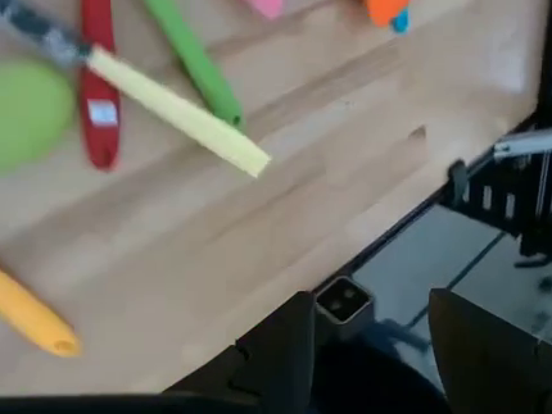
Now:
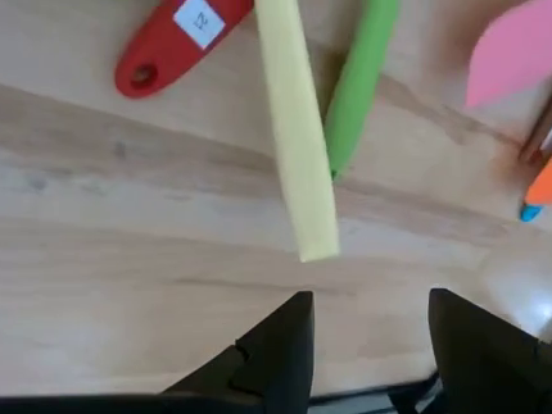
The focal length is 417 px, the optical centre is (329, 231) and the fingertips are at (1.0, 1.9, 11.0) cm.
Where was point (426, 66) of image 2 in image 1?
[232, 16]
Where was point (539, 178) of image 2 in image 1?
[370, 2]
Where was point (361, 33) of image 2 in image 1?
[172, 40]
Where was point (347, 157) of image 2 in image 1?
[233, 104]
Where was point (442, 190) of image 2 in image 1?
[320, 66]
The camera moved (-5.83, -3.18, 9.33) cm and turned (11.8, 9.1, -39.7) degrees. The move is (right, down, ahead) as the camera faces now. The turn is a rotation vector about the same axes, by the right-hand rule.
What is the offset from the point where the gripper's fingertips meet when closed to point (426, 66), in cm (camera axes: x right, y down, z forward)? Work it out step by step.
In image 1: (232, 16)
Lens distortion: small
Without the rotation = (232, 16) rotated by (-11.8, -9.1, 39.7) degrees = (301, 75)
Disparity in x = 301 − 426 = -125 px
Pixels from centre = 301 − 329 = -28 px
Depth = (focal length × move right − pixels from centre × move ahead) / disparity = (417 × (-5.83) − (-28) × 9.33) / (-125) = (-2431.11 − (-261.24)) / (-125) = -2169.87 / (-125) = 17.4 cm
Right of the camera = (x − centre x) × depth / focal length = (426 − 329) × 17.4 / 417 = 4.0 cm
Down from the camera = (y − centre y) × depth / focal length = (66 − 231) × 17.4 / 417 = -6.9 cm
Offset = (right, down, depth) − fingertips = (4.0, -6.9, 17.4) − (1.0, 1.9, 11.0) = (3.0, -8.8, 6.4) cm
Between the fingers? no
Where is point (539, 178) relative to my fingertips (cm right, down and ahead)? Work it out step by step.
In image 1: (370, 2)
Lens distortion: small
Without the rotation = (370, 2) rotated by (-11.8, -9.1, 39.7) degrees = (404, 151)
Disparity in x = 404 − 539 = -135 px
Pixels from centre = 404 − 329 = 75 px
Depth = (focal length × move right − pixels from centre × move ahead) / disparity = (417 × (-5.83) − 75 × 9.33) / (-135) = (-2431.11 − 699.75) / (-135) = -3130.86 / (-135) = 23.2 cm
Right of the camera = (x − centre x) × depth / focal length = (539 − 329) × 23.2 / 417 = 11.7 cm
Down from the camera = (y − centre y) × depth / focal length = (178 − 231) × 23.2 / 417 = -2.9 cm
Offset = (right, down, depth) − fingertips = (11.7, -2.9, 23.2) − (1.0, 1.9, 11.0) = (10.7, -4.8, 12.2) cm
Between the fingers? no
